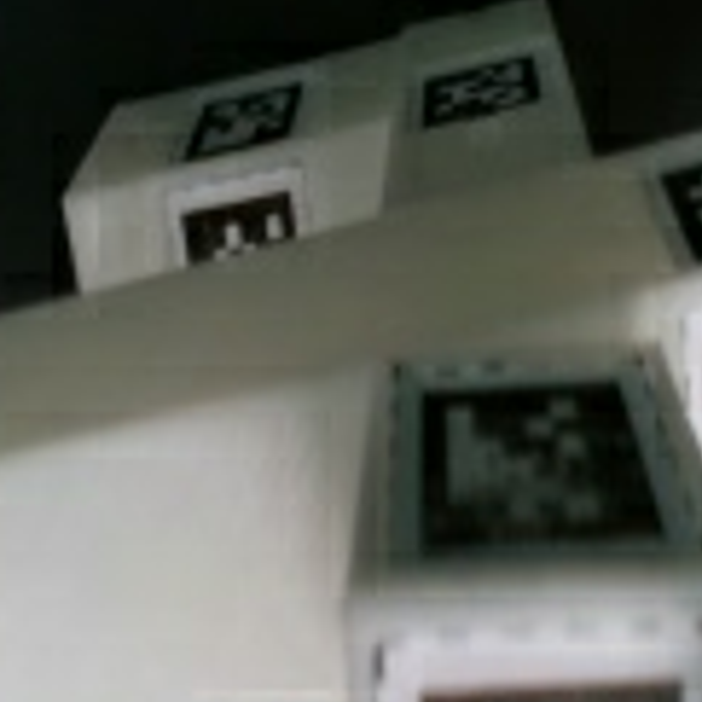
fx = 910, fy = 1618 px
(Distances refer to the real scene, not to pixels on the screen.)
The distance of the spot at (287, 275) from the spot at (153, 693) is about 33 mm.
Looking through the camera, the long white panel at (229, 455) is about 103 mm away.
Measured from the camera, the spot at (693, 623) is 65 mm away.
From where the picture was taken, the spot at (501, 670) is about 67 mm away.
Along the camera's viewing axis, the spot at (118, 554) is 106 mm out.
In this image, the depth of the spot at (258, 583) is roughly 105 mm.
